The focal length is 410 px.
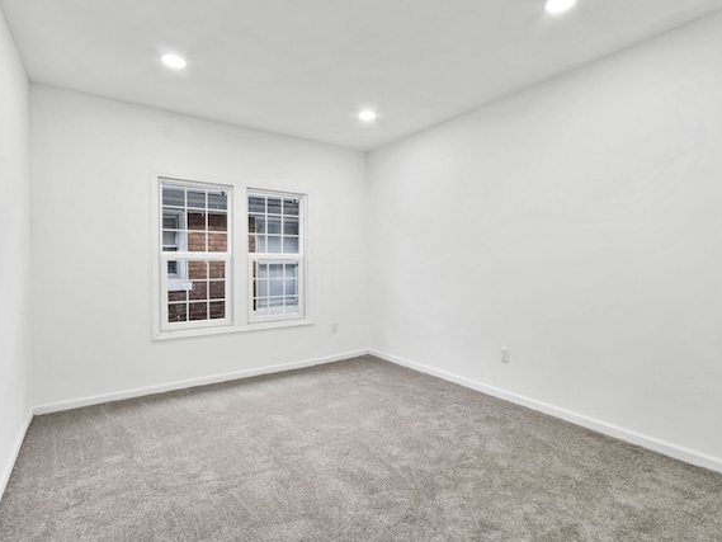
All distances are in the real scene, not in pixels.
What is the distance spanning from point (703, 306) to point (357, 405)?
8.06 ft

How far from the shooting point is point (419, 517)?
6.31ft

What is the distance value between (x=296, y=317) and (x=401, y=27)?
10.4 ft

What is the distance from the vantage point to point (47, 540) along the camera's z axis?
1778 mm

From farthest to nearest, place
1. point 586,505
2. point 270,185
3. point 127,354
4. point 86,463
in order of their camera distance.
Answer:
point 270,185, point 127,354, point 86,463, point 586,505

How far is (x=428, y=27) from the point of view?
2.51m

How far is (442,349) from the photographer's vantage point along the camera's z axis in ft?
13.8

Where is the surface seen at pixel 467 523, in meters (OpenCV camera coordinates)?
(0.49, 1.16, 1.88)

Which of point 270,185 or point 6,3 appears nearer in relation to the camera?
point 6,3

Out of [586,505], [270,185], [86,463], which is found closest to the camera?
[586,505]

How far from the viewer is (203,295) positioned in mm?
7611

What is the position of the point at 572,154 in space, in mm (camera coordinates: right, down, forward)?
(1578, -869, 3059)

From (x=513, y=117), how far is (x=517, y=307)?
1615 mm

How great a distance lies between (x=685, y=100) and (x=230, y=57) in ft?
9.59

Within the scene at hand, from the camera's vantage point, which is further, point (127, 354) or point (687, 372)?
point (127, 354)

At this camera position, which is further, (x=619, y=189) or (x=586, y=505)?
(x=619, y=189)

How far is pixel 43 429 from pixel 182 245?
14.9 ft

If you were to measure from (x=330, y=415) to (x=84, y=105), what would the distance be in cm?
324

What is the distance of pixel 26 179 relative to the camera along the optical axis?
2988 mm

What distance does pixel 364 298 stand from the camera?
518 centimetres

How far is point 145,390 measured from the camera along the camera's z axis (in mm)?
3666

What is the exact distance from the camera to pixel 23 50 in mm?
2720

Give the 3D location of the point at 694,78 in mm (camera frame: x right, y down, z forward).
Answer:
(1982, -1146, 2443)
